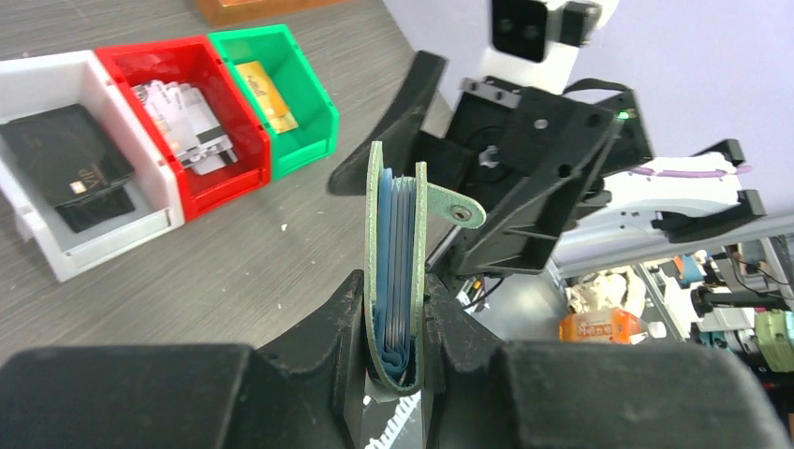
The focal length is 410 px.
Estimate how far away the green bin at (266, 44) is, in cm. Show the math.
Actual size ≈ 18.4 cm
Edges: (252, 28), (312, 162)
Size in pixels = √((312 - 252)² + (162 - 28)²) = 147 px
Distance from the camera = focal length × actual size / size in pixels = 410 × 18.4 / 147 = 51.3 cm
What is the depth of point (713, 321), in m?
4.242
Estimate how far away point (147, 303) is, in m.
0.421
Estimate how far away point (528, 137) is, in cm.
24.2
